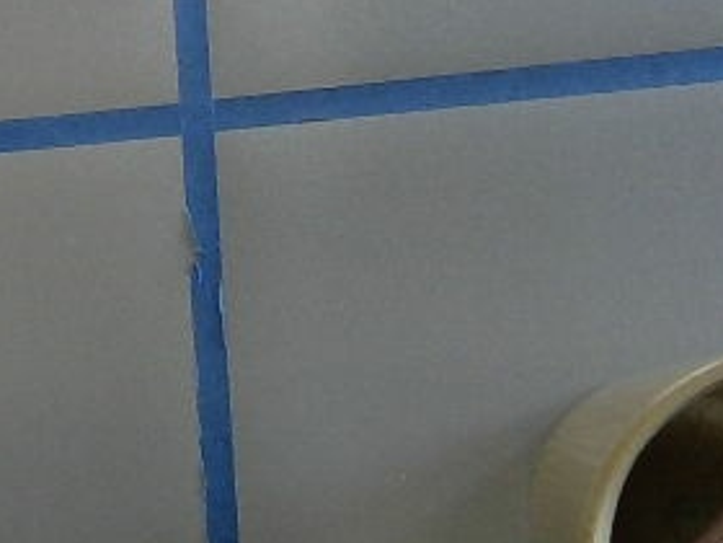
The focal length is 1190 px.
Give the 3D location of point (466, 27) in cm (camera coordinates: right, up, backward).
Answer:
(3.1, 7.4, -36.6)

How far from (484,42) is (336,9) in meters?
0.046

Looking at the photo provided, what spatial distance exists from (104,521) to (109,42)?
0.148 metres

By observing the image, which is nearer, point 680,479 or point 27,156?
point 680,479

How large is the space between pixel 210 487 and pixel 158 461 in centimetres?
1.8

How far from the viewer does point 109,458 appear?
35.8cm

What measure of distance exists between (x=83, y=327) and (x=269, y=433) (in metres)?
0.066

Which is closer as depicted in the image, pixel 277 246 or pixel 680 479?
pixel 680 479

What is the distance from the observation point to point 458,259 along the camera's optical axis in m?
0.359

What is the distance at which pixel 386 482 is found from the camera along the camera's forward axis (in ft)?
1.158

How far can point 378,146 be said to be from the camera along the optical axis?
36.4 centimetres

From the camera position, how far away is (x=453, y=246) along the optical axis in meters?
0.359

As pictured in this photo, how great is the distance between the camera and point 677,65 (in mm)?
361

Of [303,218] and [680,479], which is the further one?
[303,218]

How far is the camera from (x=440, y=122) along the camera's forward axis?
1.192ft

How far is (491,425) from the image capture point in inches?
13.89

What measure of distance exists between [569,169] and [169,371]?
134 mm

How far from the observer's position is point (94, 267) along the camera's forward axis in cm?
36.5

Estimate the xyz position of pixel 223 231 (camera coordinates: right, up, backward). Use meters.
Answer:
(-0.042, 0.012, -0.364)

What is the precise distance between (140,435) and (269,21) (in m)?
0.133

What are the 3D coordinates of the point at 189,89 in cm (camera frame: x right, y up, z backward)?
(-5.3, 5.6, -36.9)
